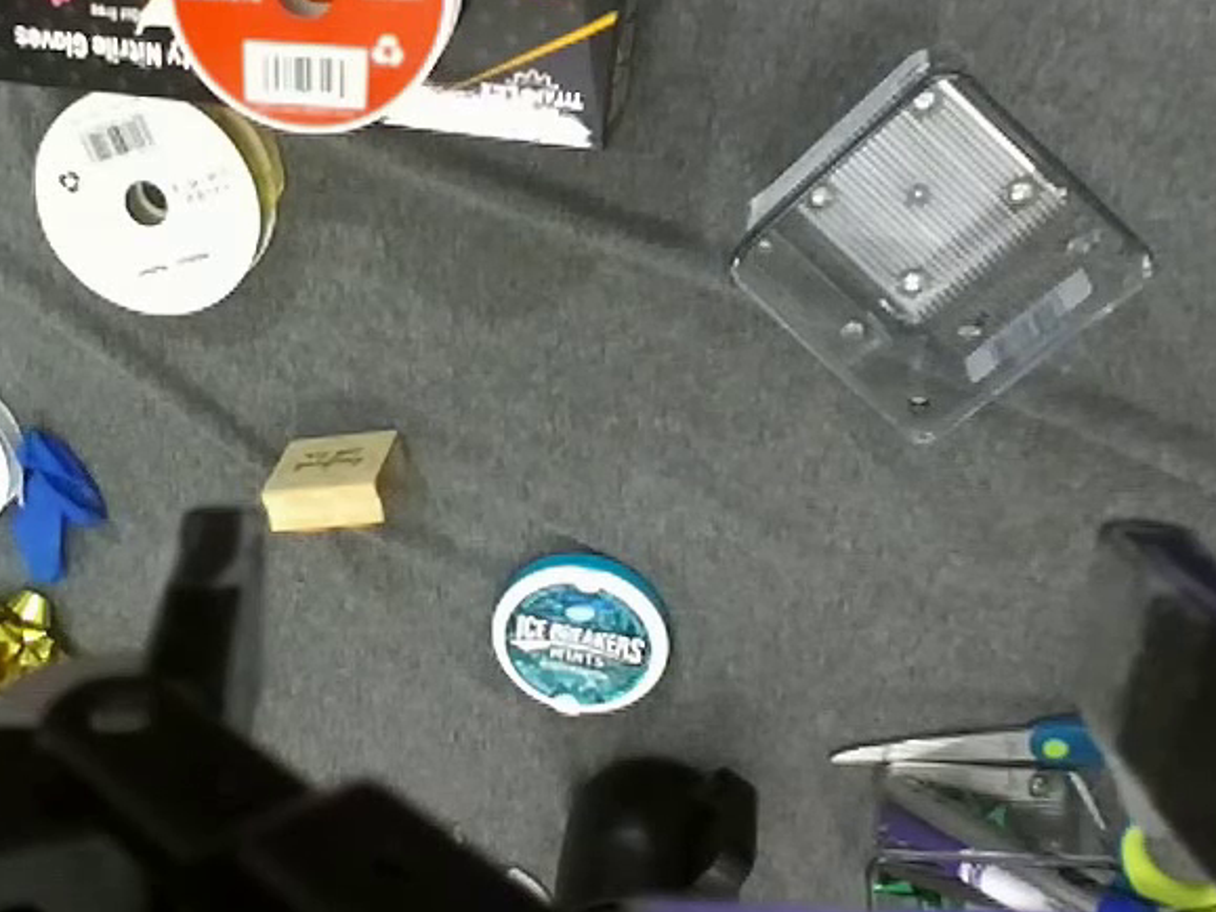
grip width for the round mint tin ... 3.1 in
